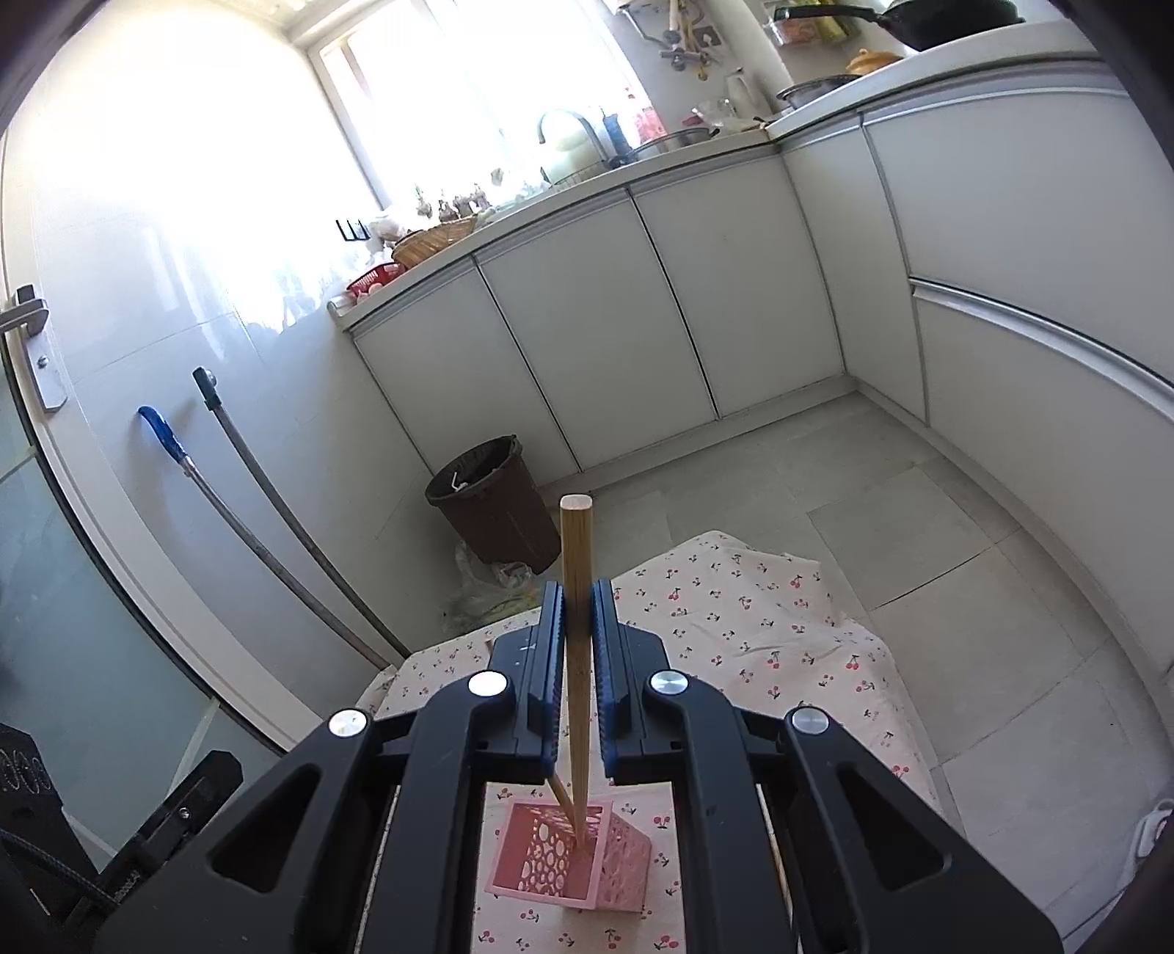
With the gripper opened to 3.9 in, will the dark bin fit between the fingers? Return a boolean.

false

What is the Euclidean distance between the dark bin at (499, 514) and the cherry-print cloth at (748, 621), in inches? Roughly is fine.

approx 27 in

How far into the scene is the cherry-print cloth, counting from the camera, in inches? Roughly is fine.

The depth is 16 in.

